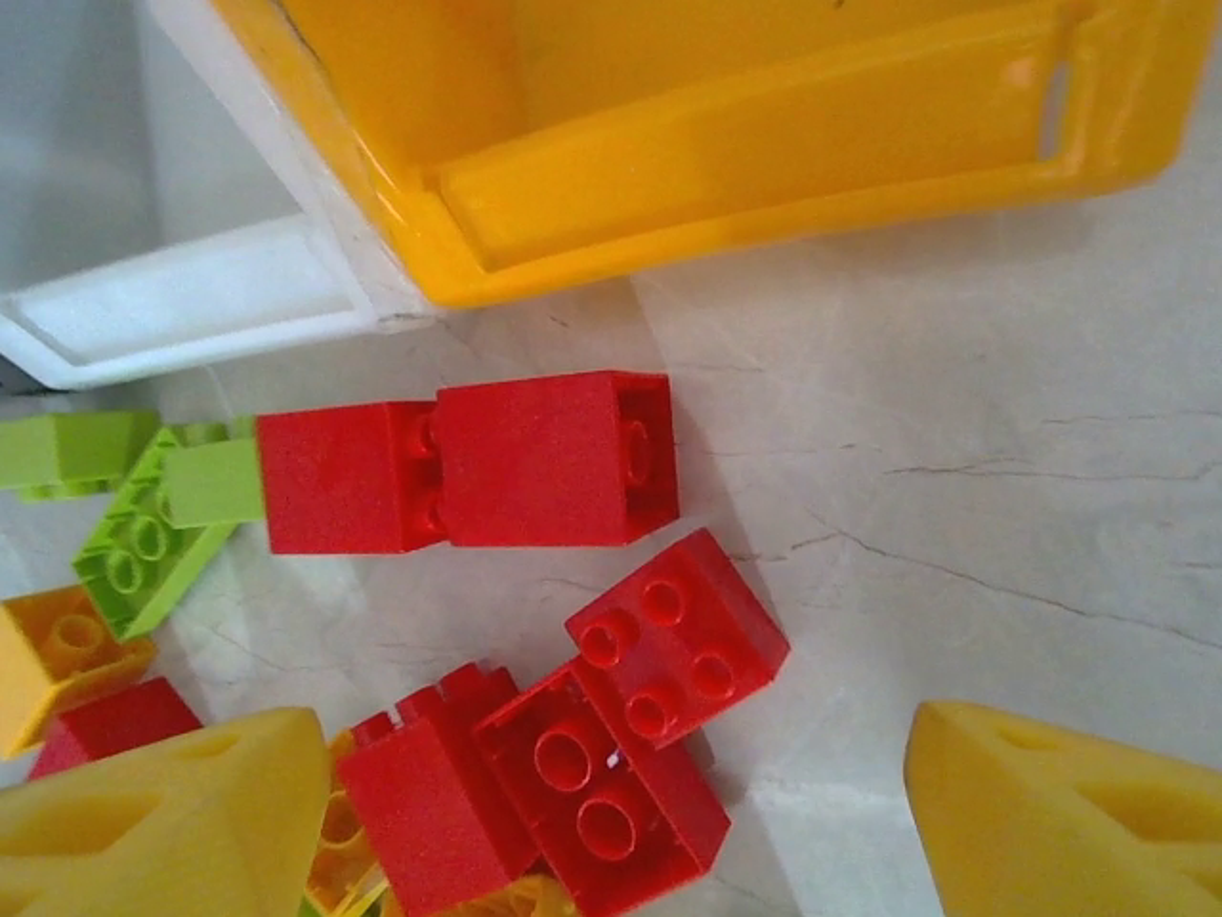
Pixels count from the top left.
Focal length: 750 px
Scanning the photo from the right edge inward, does the red block seen at 562,459 show up earlier than the red lego seen at 350,472?

yes

If this photo were rotated a quarter turn counterclockwise, would the red block seen at 562,459 end up above or below the red lego seen at 350,472?

above

